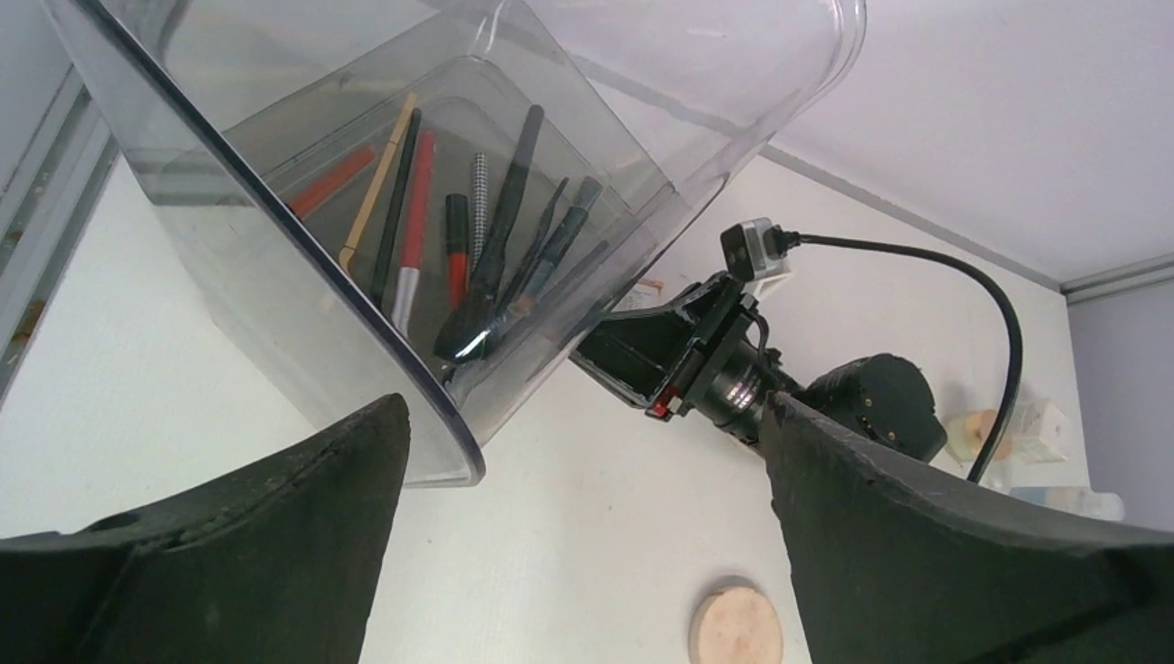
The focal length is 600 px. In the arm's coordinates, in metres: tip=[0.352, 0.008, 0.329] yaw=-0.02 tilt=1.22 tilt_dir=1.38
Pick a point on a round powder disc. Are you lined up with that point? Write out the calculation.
Round powder disc: at (735, 635)
Spot straight below the gripper: (403, 478)
Offset right in the picture ≈ 0.280 m
Offset up in the picture ≈ -0.123 m
Picture right, in the arm's axes = (cos(yaw), sin(yaw)) = (cos(-0.02), sin(-0.02)) = (1.000, -0.020)
Picture up, in the arm's axes = (-sin(yaw), cos(yaw)) = (0.020, 1.000)
Move = offset right · picture right + offset up · picture up = 0.280 · (1.000, -0.020) + (-0.123) · (0.020, 1.000) = (0.278, -0.129) m
New position = tip + move = (0.352, 0.008) + (0.278, -0.129) = (0.630, -0.121) m
Distance to move = √(0.278² + (-0.129)²) = 0.306 m
Lined up (within 0.02 m)? 0.306 ≥ 0.02, so no
